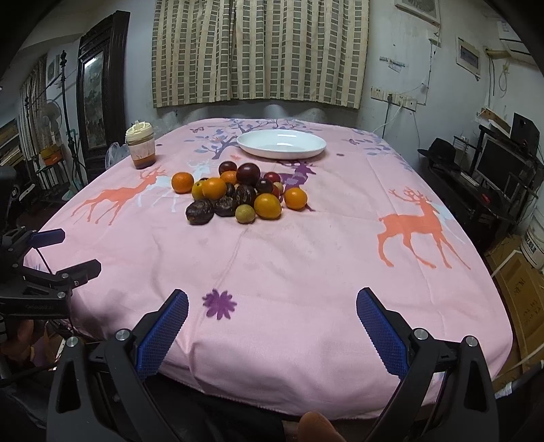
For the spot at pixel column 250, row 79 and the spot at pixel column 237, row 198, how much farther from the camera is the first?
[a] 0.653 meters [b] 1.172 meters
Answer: [a] 0.653 meters
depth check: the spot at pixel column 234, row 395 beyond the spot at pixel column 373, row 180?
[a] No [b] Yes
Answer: [a] No
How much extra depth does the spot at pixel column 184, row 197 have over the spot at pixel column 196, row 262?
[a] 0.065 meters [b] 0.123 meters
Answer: [b] 0.123 meters
